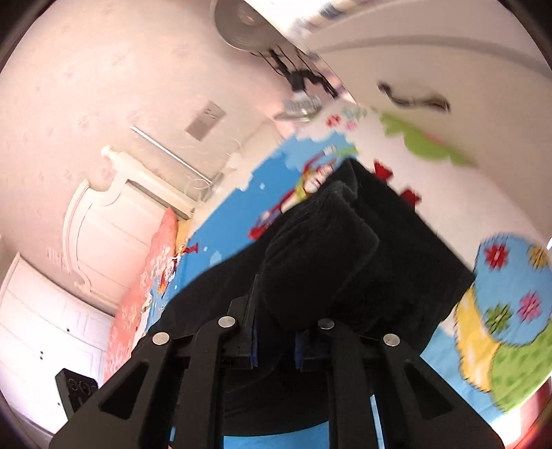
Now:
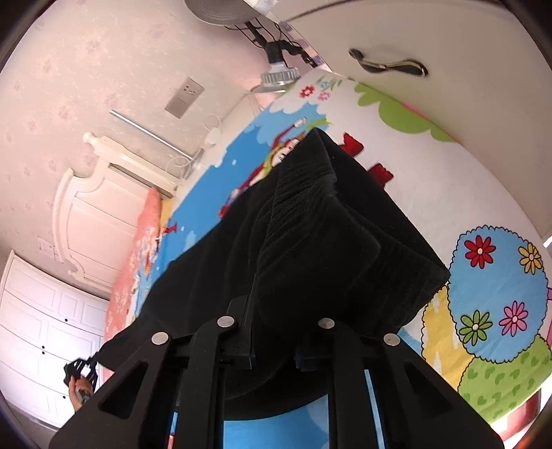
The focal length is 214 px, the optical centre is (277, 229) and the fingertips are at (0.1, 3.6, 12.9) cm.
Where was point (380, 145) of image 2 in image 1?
[407, 171]
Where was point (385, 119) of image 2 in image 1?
[410, 148]
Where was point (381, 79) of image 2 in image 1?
[404, 111]
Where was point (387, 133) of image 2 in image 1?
[413, 160]
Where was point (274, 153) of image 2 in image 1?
[306, 178]
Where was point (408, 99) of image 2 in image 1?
[429, 129]
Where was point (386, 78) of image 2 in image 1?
[410, 110]
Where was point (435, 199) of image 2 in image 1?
[458, 216]
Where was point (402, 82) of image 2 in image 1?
[423, 113]
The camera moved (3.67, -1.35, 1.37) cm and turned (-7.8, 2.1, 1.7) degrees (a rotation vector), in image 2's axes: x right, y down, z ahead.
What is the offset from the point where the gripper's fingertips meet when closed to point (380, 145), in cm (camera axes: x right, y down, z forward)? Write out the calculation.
Same point in image 1: (407, 171)
Lens distortion: too large to triangulate
Depth ≈ 19.1 cm
Right of the camera ≈ 10.6 cm
Down from the camera ≈ -8.7 cm
Offset = (right, down, depth) - fingertips = (10.6, -8.7, 19.1) - (0.1, 3.6, 12.9) = (10.5, -12.3, 6.2) cm
If I closed now, would that point be between the fingertips? no
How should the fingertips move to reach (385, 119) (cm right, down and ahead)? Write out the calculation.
Same point in image 1: (410, 148)
Lens distortion: too large to triangulate
Depth ≈ 19.6 cm
Right of the camera ≈ 12.2 cm
Down from the camera ≈ -12.5 cm
Offset = (right, down, depth) - fingertips = (12.2, -12.5, 19.6) - (0.1, 3.6, 12.9) = (12.1, -16.1, 6.7) cm
If I closed now, would that point be between the fingertips? no
